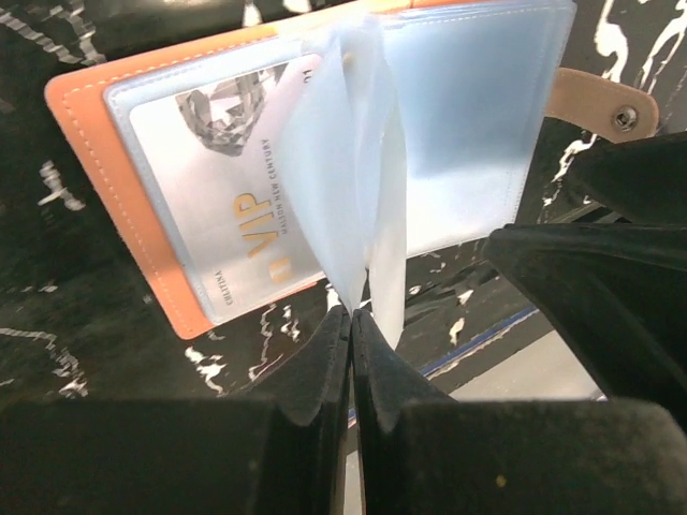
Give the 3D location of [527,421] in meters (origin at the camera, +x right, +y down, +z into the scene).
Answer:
(0.013, 0.012, 0.032)

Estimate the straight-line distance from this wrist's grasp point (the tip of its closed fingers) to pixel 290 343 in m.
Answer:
0.084

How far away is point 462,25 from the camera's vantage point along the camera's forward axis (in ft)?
0.456

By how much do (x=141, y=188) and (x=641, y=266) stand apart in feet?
0.442

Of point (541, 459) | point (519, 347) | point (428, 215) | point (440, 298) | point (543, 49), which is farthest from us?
point (519, 347)

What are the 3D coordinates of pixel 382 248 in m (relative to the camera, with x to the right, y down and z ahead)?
(0.012, -0.003, 0.137)

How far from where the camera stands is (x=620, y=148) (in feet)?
0.533

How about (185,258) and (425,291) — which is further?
(425,291)

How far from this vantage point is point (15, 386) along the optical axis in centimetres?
16.4

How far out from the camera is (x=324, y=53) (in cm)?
13.3

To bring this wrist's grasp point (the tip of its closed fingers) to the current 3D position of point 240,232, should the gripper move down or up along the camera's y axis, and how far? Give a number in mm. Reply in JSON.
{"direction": "up", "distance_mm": 28}

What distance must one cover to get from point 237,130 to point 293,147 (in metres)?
0.017

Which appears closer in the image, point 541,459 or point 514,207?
point 541,459

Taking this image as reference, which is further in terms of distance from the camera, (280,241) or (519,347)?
(519,347)

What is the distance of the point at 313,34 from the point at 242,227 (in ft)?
0.211

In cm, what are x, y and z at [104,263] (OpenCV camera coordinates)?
(-7.6, 0.2, 15.0)

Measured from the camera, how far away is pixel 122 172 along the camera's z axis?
0.420ft

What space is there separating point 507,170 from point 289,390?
136 mm

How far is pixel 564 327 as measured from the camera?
138 millimetres

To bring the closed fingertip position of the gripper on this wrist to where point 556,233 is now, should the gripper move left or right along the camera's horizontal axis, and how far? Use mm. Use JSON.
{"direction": "right", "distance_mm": 58}

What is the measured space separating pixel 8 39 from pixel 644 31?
23.7cm

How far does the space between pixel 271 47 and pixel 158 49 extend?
2.9 cm

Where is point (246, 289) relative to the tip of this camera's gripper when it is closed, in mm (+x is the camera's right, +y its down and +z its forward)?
(-39, -7, 28)

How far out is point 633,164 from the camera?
16.1cm

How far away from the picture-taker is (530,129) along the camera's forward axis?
0.171 metres

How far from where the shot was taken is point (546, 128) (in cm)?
21.3

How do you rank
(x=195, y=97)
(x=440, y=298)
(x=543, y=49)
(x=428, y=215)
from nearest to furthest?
(x=195, y=97) < (x=543, y=49) < (x=428, y=215) < (x=440, y=298)
